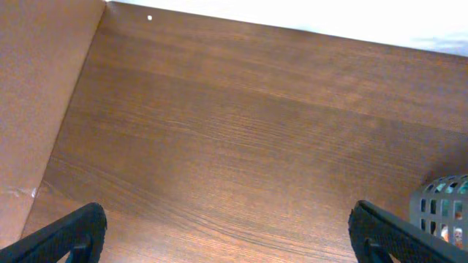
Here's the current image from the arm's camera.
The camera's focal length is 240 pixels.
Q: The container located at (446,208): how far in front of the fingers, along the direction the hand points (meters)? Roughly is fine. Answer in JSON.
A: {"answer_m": 0.17}
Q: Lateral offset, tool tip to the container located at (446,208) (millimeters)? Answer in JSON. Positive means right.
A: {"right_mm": 288}
